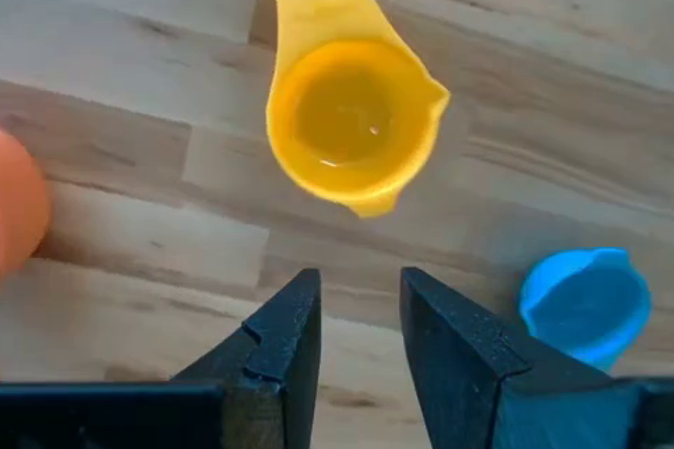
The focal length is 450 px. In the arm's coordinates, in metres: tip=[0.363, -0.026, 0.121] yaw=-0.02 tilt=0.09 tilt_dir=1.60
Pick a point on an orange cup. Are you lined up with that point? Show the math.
Orange cup: at (0, 201)
Spot straight below the gripper: (348, 195)
Error right in the image ≈ -0.140 m
Error up in the image ≈ 0.002 m
Image right, in the arm's axes = (cos(yaw), sin(yaw)) = (cos(-0.02), sin(-0.02)) = (1.000, -0.020)
Image up, in the arm's axes = (-sin(yaw), cos(yaw)) = (0.020, 1.000)
Move = error right × image right + error up × image up = -0.140 × (1.000, -0.020) + 0.002 × (0.020, 1.000) = (-0.140, 0.005) m
Target = tip + move = (0.363, -0.026) + (-0.140, 0.005) = (0.223, -0.021) m
Distance to move = √((-0.140)² + 0.005²) = 0.140 m
Lined up (within 0.02 m)? 0.140 ≥ 0.02, so no
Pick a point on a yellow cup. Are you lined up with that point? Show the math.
Yellow cup: at (353, 122)
Spot straight below the gripper: (348, 195)
Error right in the image ≈ 0.003 m
Error up in the image ≈ 0.029 m
Image right, in the arm's axes = (cos(yaw), sin(yaw)) = (cos(-0.02), sin(-0.02)) = (1.000, -0.020)
Image up, in the arm's axes = (-sin(yaw), cos(yaw)) = (0.020, 1.000)
Move = error right × image right + error up × image up = 0.003 × (1.000, -0.020) + 0.029 × (0.020, 1.000) = (0.004, 0.029) m
Target = tip + move = (0.363, -0.026) + (0.004, 0.029) = (0.367, 0.003) m
Distance to move = √(0.004² + 0.029²) = 0.029 m
Lined up (within 0.02 m)? 0.029 ≥ 0.02, so no
